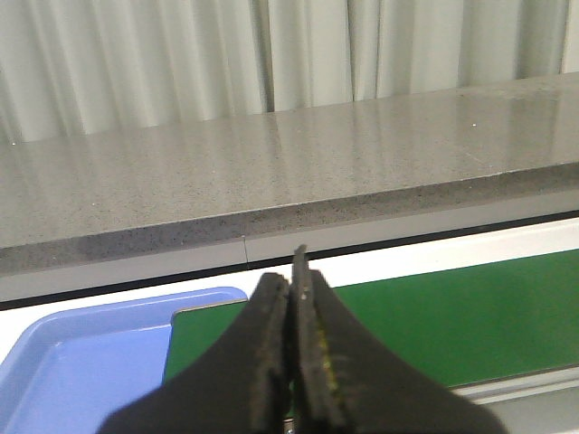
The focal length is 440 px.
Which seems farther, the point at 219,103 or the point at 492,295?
the point at 219,103

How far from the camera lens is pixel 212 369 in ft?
0.230

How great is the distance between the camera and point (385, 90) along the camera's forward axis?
1.283 m

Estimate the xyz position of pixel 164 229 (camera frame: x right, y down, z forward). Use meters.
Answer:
(-0.176, 0.045, 0.620)

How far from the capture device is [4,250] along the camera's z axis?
60.1 centimetres

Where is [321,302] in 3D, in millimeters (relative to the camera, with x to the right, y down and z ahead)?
(7, 22, 94)

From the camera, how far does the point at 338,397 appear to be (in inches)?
2.50

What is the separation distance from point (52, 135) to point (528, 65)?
1.379 meters

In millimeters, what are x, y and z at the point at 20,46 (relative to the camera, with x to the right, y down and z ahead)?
(-676, -377, 1120)

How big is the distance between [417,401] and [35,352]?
575 mm

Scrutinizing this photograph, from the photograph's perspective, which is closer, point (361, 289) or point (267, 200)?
point (361, 289)

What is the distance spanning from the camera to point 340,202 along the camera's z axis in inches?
25.05

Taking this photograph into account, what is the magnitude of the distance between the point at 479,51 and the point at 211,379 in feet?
4.728

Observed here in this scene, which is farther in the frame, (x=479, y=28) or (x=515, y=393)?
(x=479, y=28)

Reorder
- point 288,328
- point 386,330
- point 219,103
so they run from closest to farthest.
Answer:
point 288,328 → point 386,330 → point 219,103

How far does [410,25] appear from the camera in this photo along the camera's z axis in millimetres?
1249

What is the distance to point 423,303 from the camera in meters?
0.441

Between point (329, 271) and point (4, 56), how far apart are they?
1.012 metres

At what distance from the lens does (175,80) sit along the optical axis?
1.226 m

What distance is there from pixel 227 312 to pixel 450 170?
1.380ft

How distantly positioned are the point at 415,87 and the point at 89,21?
904 mm

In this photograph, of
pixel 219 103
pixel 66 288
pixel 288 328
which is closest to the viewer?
pixel 288 328

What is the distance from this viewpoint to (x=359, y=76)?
1.261 meters
